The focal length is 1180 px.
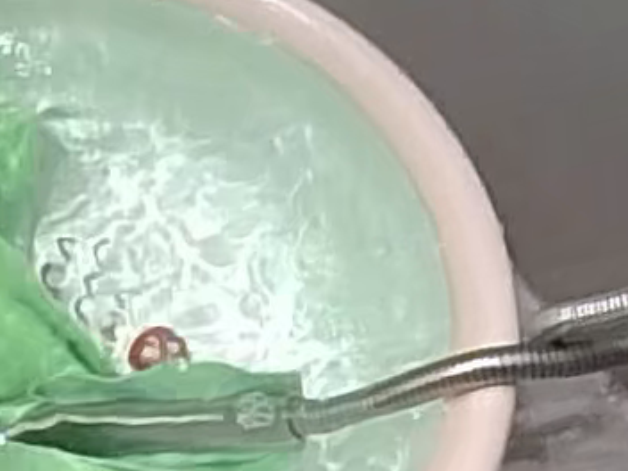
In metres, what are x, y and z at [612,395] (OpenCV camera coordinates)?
(0.151, 0.081, 0.620)

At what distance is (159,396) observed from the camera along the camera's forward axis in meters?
0.469

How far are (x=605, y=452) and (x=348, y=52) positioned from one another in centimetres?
23.6

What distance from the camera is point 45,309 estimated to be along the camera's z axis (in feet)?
1.636

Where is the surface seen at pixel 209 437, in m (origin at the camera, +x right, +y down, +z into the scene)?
(-0.042, 0.080, 0.469)

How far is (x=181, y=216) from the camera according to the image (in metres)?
0.562

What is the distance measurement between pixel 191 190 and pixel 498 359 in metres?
0.183

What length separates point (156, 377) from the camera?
18.64 inches

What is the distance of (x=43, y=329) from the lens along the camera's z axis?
49.7 centimetres

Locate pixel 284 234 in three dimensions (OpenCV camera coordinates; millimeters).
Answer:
(-15, -1, 556)

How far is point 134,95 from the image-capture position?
566 millimetres

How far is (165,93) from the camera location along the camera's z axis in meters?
0.565

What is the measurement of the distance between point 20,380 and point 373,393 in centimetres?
14.3

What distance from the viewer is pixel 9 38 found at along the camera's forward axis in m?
0.552

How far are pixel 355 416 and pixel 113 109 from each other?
20.0cm

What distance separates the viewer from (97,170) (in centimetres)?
55.7
